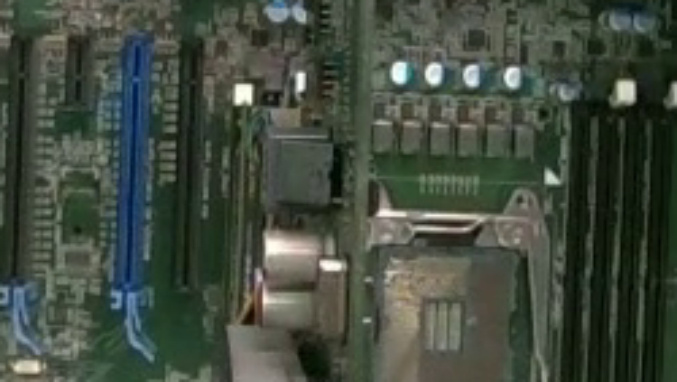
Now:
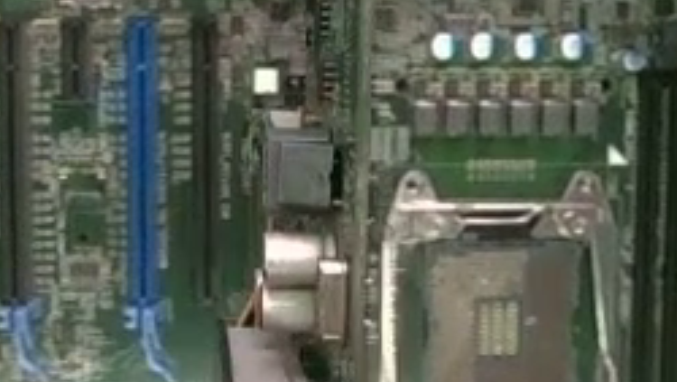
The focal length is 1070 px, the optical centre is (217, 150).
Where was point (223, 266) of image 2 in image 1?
[201, 260]
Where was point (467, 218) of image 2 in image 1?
[417, 225]
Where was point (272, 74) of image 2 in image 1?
[249, 90]
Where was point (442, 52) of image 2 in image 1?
[400, 79]
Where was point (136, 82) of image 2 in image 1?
[131, 93]
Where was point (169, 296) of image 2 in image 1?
[151, 284]
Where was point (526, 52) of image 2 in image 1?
[473, 82]
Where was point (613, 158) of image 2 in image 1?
[549, 179]
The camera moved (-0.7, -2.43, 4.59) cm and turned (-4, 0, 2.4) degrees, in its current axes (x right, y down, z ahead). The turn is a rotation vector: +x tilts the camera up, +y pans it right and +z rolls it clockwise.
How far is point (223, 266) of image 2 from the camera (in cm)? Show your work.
In image 1: (201, 260)
Lens distortion: small
Without the rotation = (201, 260) rotated by (4, 0, -2.4) degrees = (204, 186)
Shift in y = 186 - 266 = -80 px
Pixels from centre = 186 - 150 = 36 px
Depth = (focal length × move down - pixels from centre × move ahead) / shift = (1070 × (-2.43) - 36 × 4.59) / (-80) = (-2600.1 - 165.24) / (-80) = -2765.34 / (-80) = 34.6 cm
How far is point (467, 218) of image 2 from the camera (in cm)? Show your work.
In image 1: (417, 225)
Lens distortion: small
Without the rotation = (417, 225) rotated by (4, 0, -2.4) degrees = (418, 142)
Shift in y = 142 - 218 = -76 px
Pixels from centre = 142 - 150 = -8 px
Depth = (focal length × move down - pixels from centre × move ahead) / shift = (1070 × (-2.43) - (-8) × 4.59) / (-76) = (-2600.1 - (-36.72)) / (-76) = -2563.38 / (-76) = 33.7 cm
